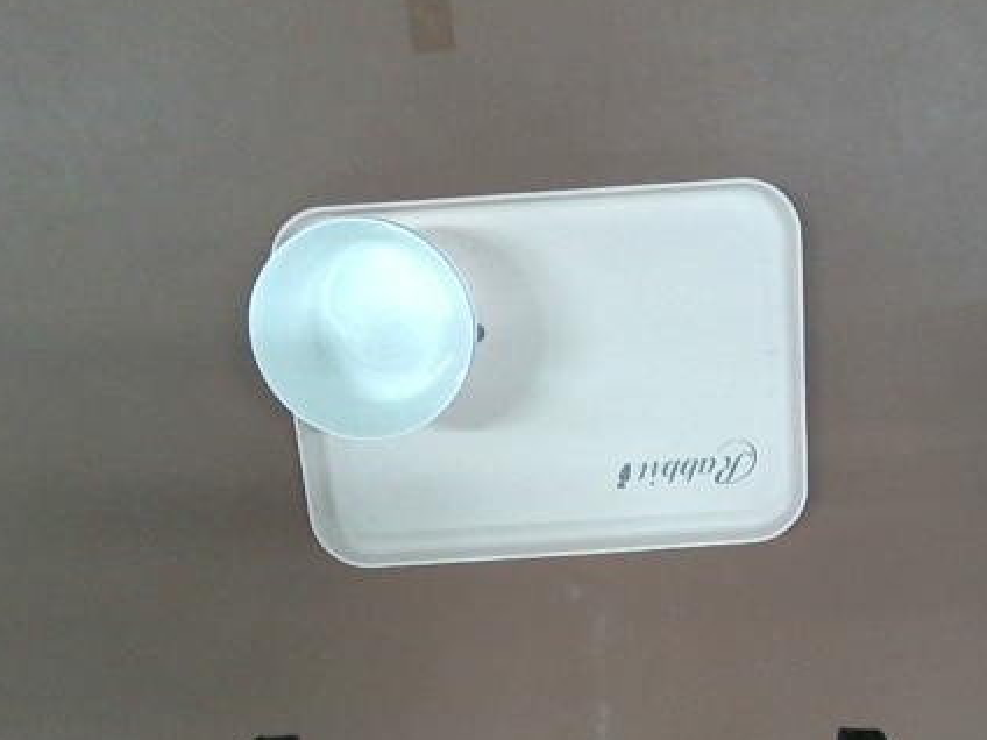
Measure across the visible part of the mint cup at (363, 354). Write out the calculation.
True size ≈ 12.1 cm
Edge pixels: (363, 217), (363, 438)
Size in pixels = 438 - 217 = 221 px
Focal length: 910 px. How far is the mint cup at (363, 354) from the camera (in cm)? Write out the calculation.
Distance = focal length * true size / size in pixels = 910 * 12.1 / 221 = 49.8 cm
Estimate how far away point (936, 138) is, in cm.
51.4
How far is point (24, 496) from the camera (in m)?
0.555
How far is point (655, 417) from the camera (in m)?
0.548
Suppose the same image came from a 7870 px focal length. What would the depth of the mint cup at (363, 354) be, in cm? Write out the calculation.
Distance = focal length * true size / size in pixels = 7870 * 12.1 / 221 = 430.9 cm
